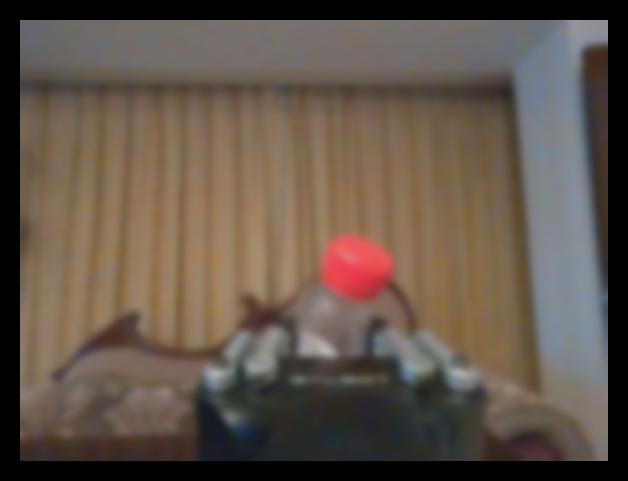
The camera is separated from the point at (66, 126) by 227 centimeters.
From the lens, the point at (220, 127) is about 232 centimeters away.
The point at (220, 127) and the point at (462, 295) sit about 189 centimeters from each other.
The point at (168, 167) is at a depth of 227 centimeters.
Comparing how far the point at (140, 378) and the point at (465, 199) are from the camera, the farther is the point at (465, 199).
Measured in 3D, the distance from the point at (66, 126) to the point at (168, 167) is 71 centimeters.
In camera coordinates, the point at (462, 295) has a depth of 228 centimeters.
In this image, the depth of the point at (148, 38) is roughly 180 centimeters.
